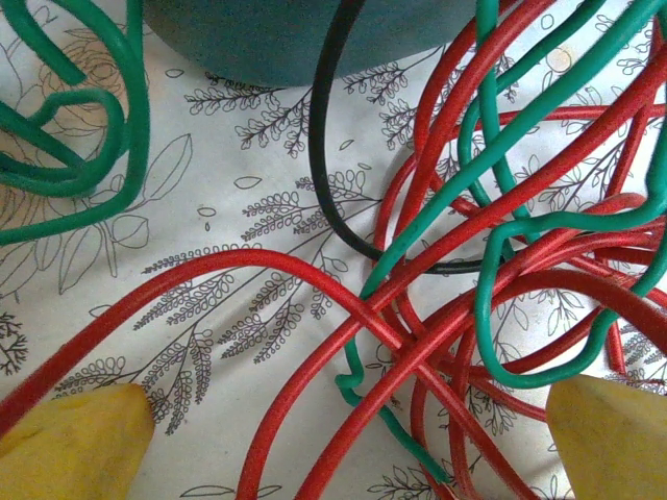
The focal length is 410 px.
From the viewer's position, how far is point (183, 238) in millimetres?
103

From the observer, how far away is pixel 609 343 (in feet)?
0.371

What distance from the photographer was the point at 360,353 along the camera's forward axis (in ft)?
0.342

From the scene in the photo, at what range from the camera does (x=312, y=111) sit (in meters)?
0.073

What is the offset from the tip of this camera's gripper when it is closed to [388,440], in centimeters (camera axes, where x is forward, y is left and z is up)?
(0.8, -1.1, -1.3)

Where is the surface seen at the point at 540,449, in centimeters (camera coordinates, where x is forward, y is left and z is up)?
(10.6, -5.4, -5.3)

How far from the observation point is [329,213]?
9.2 centimetres

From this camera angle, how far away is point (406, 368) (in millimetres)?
81

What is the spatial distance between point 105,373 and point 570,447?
0.344 feet

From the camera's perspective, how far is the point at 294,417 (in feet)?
0.325

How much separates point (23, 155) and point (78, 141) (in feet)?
0.043

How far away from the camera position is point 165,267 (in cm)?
10.1

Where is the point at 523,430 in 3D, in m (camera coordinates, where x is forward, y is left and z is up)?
(0.107, -0.049, -0.048)

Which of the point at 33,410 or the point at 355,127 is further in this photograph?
the point at 355,127

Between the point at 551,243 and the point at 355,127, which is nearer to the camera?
the point at 551,243

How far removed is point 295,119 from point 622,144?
10.3cm

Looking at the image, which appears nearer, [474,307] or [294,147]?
[474,307]

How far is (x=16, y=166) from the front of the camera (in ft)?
0.320

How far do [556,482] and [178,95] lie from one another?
14.4 cm

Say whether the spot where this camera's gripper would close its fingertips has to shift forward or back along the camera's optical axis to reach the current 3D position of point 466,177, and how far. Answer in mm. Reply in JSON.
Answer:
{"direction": "back", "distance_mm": 24}

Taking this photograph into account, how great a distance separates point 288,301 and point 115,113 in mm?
56

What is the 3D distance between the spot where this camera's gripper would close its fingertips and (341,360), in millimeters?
11

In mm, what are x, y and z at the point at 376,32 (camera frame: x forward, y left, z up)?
(92, -9, 50)

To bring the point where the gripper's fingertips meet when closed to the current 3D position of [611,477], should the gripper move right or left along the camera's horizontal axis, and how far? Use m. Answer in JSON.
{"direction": "right", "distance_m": 0.048}

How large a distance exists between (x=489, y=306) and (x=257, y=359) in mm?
56
